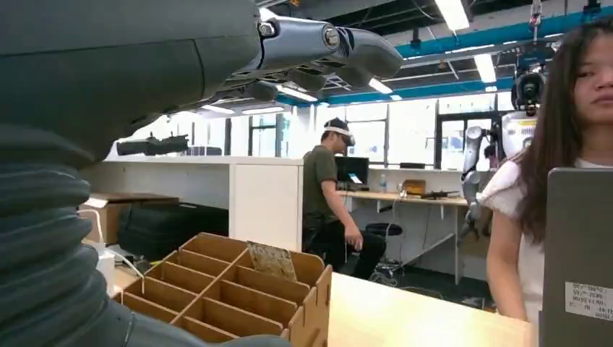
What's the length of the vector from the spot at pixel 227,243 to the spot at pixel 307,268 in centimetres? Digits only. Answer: 11.3
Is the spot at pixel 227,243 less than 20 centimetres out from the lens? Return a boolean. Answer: False
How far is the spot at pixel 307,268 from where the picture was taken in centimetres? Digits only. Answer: 33.4
